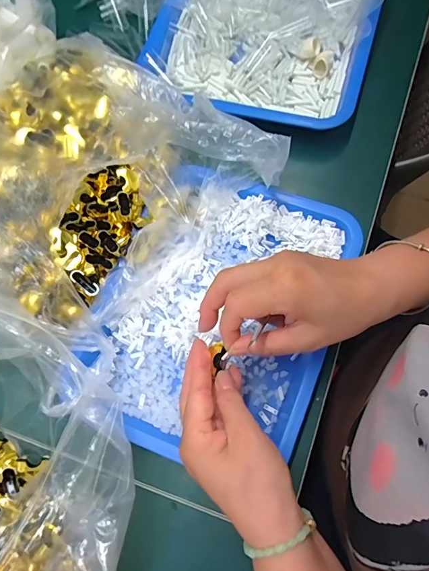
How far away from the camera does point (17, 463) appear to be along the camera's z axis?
13.11 inches

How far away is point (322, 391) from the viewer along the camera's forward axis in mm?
357

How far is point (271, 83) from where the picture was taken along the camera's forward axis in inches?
18.66

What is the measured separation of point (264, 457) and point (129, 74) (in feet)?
1.279

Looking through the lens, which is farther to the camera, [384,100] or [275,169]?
[384,100]

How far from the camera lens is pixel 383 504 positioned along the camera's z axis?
0.246 meters

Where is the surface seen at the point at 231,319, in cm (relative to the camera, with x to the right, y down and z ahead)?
(1.2, 2.5, 27.6)

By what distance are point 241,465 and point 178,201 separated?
254mm

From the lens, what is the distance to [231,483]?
0.241 meters

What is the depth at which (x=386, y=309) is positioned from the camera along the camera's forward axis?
277 millimetres

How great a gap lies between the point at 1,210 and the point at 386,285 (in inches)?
13.52

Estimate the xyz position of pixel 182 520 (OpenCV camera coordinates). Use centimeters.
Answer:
(-2.9, 21.6, 33.5)

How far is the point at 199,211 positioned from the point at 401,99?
0.975 feet

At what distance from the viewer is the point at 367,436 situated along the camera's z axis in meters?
0.297

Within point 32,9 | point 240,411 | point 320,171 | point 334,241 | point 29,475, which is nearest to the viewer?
point 240,411

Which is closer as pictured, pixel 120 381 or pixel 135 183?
pixel 120 381

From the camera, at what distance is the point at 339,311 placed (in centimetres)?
26.5

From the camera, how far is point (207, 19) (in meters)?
0.513

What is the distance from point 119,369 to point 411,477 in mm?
269

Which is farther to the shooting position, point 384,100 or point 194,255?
point 384,100

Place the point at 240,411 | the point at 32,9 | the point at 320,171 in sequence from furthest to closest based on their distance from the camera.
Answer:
the point at 32,9 > the point at 320,171 > the point at 240,411

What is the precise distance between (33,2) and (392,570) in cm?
66.7

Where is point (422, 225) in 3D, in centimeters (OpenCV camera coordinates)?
(69.3, -19.6, 127.4)
